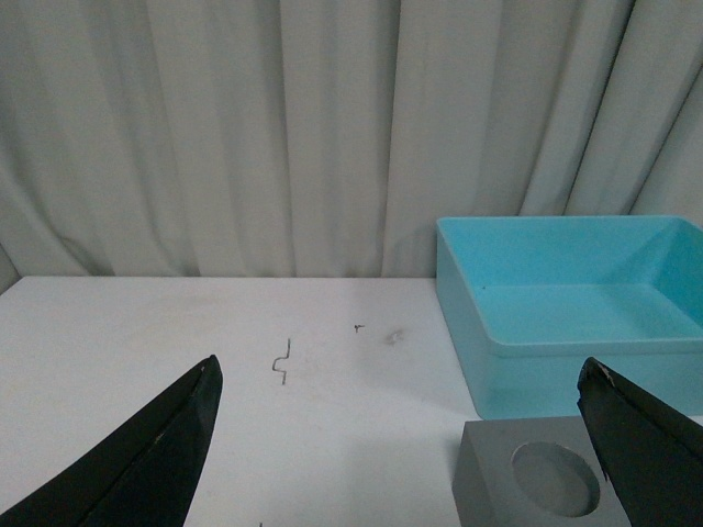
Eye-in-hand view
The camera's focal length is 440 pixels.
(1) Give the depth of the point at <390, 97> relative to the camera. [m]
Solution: 0.470 m
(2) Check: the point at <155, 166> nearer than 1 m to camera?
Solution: Yes
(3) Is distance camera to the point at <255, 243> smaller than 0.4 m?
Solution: No
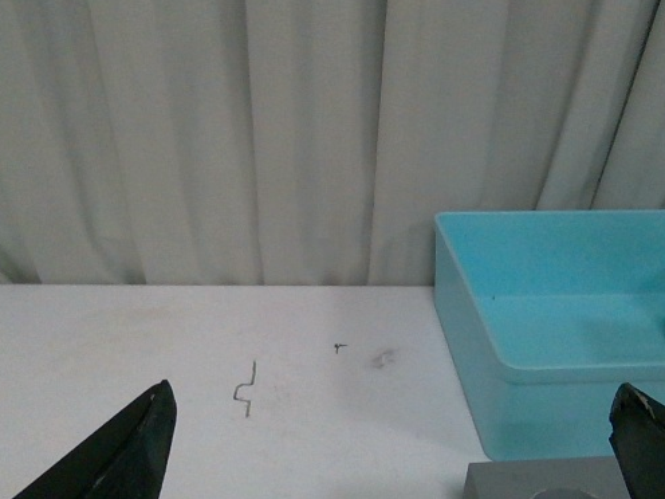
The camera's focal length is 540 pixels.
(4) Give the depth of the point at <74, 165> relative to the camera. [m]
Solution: 0.521 m
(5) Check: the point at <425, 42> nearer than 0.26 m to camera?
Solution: No
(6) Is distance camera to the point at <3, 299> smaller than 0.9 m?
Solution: Yes
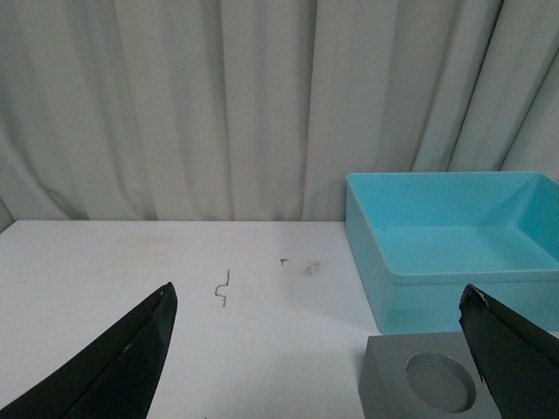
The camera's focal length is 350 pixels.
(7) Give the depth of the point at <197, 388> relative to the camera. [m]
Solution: 0.343 m
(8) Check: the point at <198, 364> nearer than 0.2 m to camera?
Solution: No
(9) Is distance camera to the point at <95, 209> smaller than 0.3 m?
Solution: No
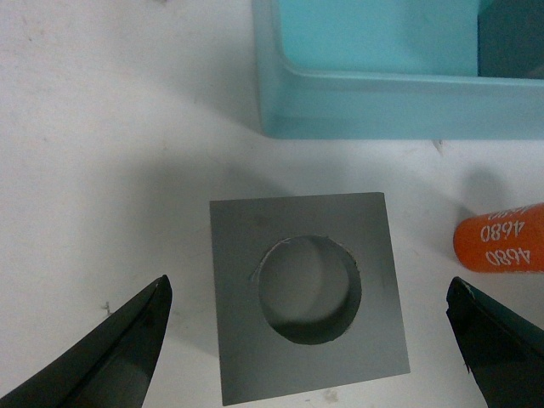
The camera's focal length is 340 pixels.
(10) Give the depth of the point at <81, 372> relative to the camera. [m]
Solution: 0.064 m
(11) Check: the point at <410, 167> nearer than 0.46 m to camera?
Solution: Yes
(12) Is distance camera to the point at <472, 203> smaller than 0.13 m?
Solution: No
